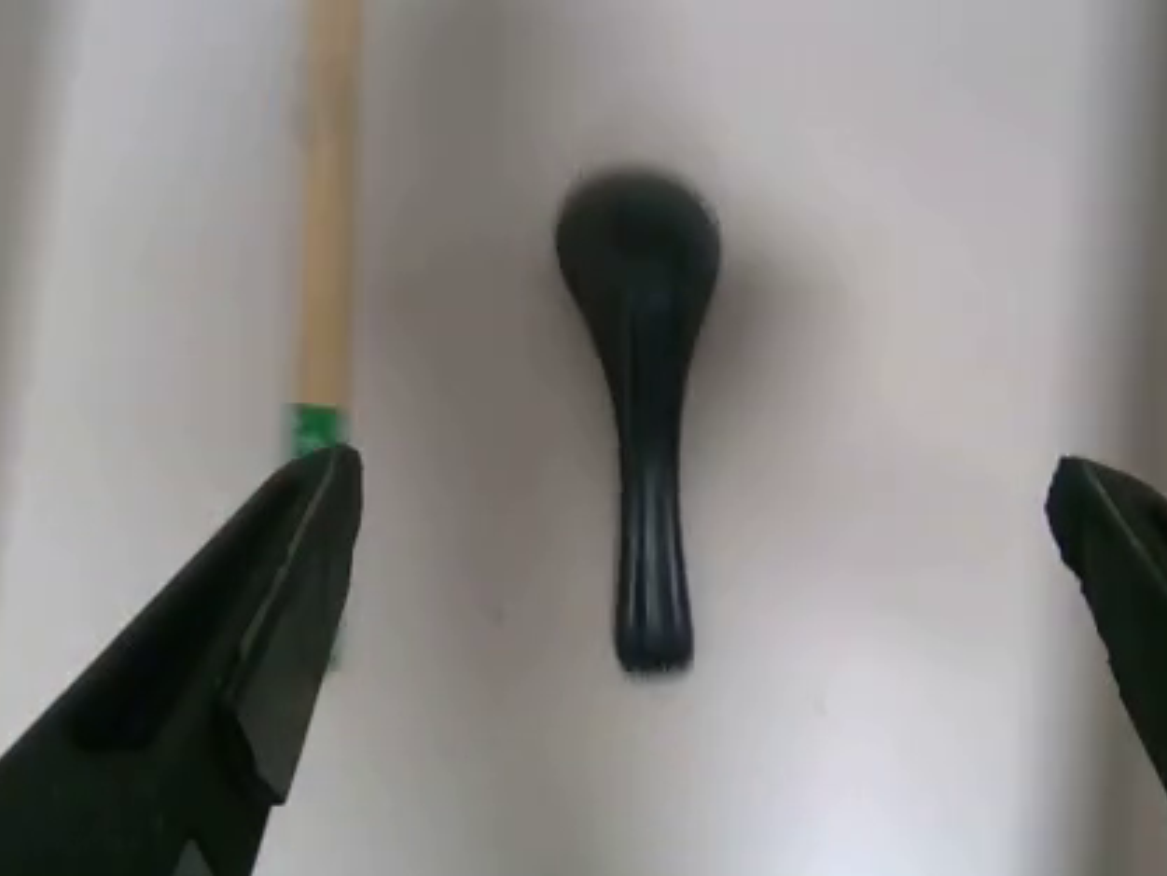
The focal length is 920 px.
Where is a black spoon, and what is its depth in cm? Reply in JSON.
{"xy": [633, 228], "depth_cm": 25.0}
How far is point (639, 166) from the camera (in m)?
0.26
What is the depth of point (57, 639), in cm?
25.3
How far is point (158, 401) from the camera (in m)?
0.26
